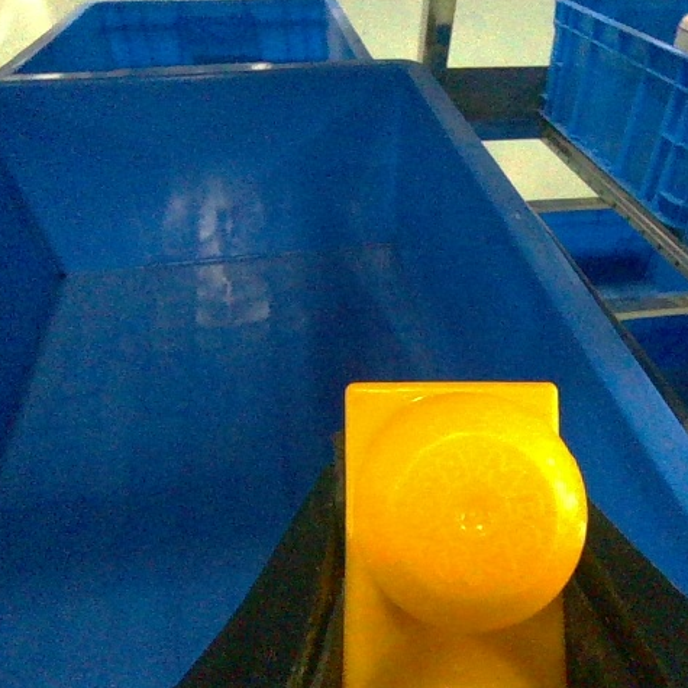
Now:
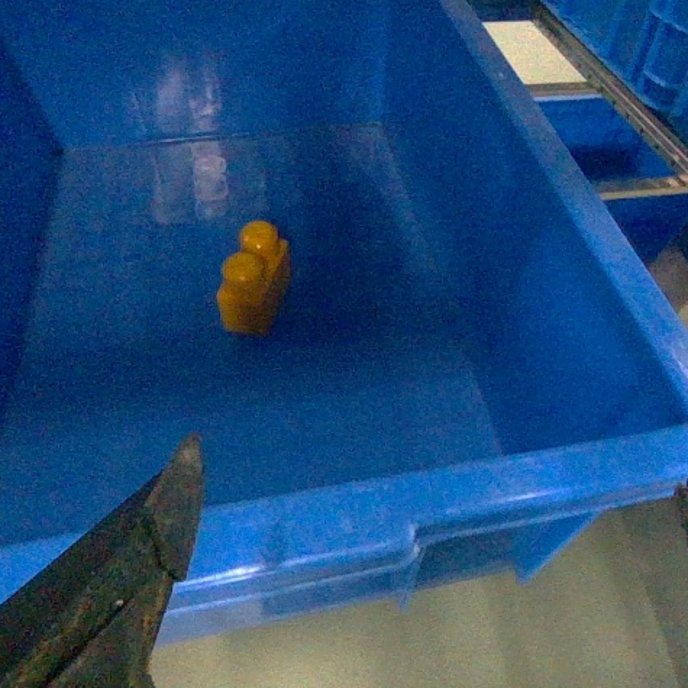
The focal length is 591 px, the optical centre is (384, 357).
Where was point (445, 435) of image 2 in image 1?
hidden
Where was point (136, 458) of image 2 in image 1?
[101, 639]
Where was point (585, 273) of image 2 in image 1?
[630, 456]
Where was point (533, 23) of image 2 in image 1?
[541, 141]
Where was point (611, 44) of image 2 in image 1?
[623, 163]
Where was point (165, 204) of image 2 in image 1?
[164, 333]
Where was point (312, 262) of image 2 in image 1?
[314, 397]
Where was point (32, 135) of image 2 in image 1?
[31, 263]
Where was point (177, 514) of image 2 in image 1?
on the gripper
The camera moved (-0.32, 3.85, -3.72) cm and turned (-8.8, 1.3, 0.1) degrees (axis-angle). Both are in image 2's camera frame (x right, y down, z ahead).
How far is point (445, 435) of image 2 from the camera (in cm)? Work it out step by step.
Match in image 1: hidden, so can't triangulate
Depth by eye ≈ 38.2 cm
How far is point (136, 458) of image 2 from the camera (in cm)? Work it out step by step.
Match in image 1: (101, 639)
Lens distortion: small
Corrected for the turn = (101, 639) rotated by (8.8, -1.3, -0.1) degrees = (102, 537)
Shift in y = 537 − 458 = 79 px
Pixels from centre = 537 − 357 = 180 px
Depth = (focal length × move down − pixels from centre × move ahead) / shift = (591 × 3.85 − 180 × (-3.72)) / 79 = (2275.35 − (-669.6)) / 79 = 2944.95 / 79 = 37.3 cm
